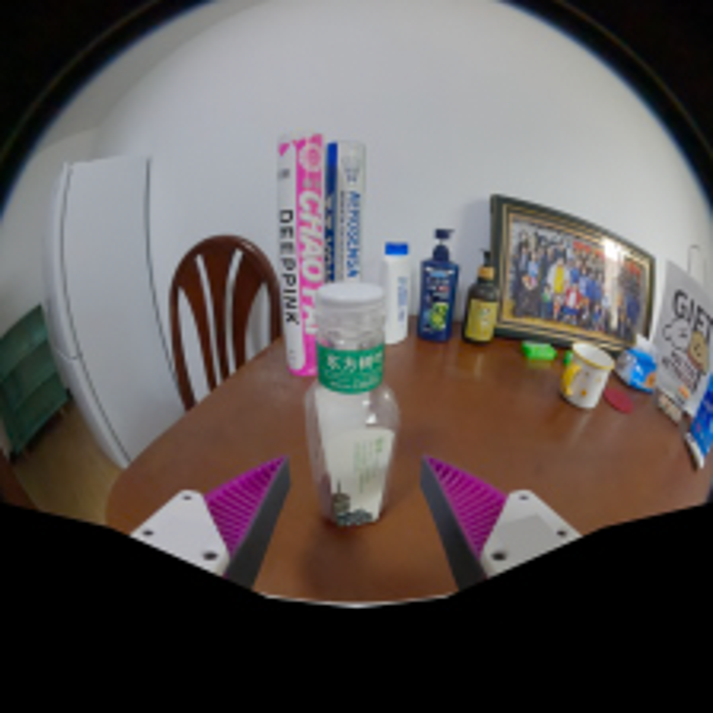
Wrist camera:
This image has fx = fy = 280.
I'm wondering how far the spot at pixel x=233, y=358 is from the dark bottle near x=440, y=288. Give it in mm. Approx. 600 mm.
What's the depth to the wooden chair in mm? Approx. 711 mm.
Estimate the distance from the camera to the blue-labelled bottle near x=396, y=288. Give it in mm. Approx. 509 mm.
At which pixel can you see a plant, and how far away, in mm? No plant in view.
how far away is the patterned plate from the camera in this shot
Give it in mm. Not in frame.
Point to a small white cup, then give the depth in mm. x=587, y=377, 332 mm
